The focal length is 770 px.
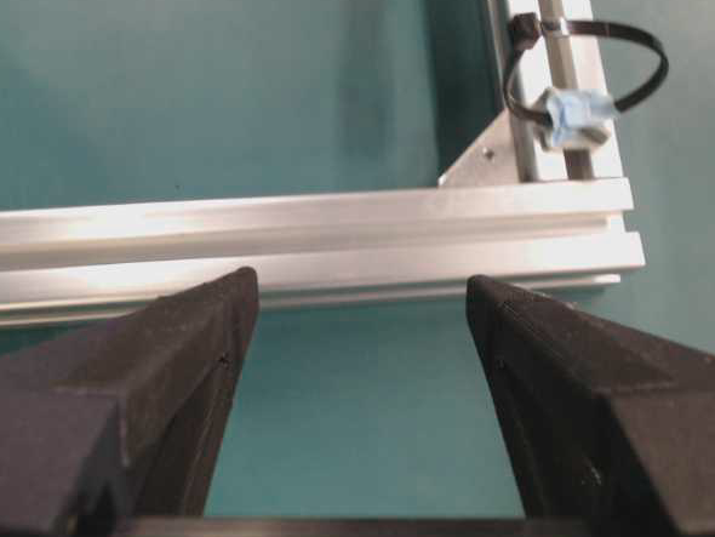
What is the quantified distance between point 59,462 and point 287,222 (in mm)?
158

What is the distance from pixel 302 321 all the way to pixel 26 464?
176 mm

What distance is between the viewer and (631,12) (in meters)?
0.301

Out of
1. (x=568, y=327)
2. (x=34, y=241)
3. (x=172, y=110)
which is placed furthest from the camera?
(x=172, y=110)

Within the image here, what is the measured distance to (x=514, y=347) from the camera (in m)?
0.132

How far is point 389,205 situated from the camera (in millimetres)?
239

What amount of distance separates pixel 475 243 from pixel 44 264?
0.432ft

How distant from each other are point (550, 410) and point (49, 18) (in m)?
0.240

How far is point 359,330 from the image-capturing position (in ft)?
0.841

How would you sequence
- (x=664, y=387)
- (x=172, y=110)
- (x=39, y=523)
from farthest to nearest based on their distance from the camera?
1. (x=172, y=110)
2. (x=664, y=387)
3. (x=39, y=523)

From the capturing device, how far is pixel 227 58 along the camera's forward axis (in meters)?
0.278

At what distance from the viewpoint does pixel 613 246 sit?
0.796ft

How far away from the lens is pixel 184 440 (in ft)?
0.419

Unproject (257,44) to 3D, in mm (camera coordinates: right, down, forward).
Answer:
(-37, -82, 281)

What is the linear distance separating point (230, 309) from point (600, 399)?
71 mm

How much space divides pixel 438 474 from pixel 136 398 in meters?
0.166

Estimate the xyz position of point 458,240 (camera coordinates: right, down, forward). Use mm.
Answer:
(32, -9, 243)

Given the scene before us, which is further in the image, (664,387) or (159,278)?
(159,278)

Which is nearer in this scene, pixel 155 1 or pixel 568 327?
pixel 568 327

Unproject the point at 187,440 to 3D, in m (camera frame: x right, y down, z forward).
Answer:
(-0.028, 0.029, 0.128)

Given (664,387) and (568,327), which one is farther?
(568,327)

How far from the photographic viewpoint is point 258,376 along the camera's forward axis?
0.249 m

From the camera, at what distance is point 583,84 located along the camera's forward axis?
0.838ft
